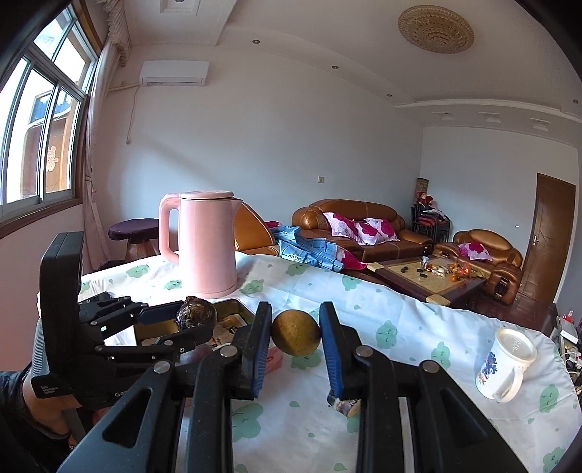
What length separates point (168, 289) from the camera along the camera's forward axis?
468mm

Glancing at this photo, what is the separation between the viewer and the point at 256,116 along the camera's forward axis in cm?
233.0

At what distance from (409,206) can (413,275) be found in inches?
118.51

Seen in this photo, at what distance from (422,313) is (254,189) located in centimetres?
249.4

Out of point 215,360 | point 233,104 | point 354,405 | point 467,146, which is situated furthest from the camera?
point 467,146

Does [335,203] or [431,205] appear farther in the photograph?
[431,205]

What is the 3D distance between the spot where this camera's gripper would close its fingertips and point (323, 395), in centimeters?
20.3

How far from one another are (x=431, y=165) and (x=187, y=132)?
437.6 cm

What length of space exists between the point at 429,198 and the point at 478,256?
163.6 cm

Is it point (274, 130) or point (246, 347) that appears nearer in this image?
point (246, 347)

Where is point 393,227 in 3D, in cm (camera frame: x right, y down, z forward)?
(159.2, -37.4, 330.2)

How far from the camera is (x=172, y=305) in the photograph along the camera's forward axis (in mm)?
201

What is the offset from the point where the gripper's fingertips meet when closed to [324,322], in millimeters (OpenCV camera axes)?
(14, -1, -25)

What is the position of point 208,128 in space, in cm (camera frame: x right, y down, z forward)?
(-96.5, -137.8, 212.9)

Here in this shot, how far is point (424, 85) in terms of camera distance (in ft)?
7.32

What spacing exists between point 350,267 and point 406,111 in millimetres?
3646

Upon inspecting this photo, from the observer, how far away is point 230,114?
2.18 metres

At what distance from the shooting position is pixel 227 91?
2060 millimetres

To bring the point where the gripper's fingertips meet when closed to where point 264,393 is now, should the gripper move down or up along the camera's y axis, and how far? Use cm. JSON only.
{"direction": "down", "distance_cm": 15.1}

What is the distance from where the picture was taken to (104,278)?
0.41 metres

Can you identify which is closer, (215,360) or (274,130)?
(215,360)

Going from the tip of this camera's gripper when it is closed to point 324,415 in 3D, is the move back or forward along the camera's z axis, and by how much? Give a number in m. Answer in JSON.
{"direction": "forward", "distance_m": 0.091}

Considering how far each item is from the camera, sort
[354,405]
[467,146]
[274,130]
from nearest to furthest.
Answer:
[354,405] → [274,130] → [467,146]

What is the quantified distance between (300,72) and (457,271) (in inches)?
120.06

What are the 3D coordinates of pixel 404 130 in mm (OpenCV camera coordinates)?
(2133, -2314, 3480)

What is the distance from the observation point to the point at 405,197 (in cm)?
391.1

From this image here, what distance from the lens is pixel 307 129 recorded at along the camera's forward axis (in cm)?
267.5
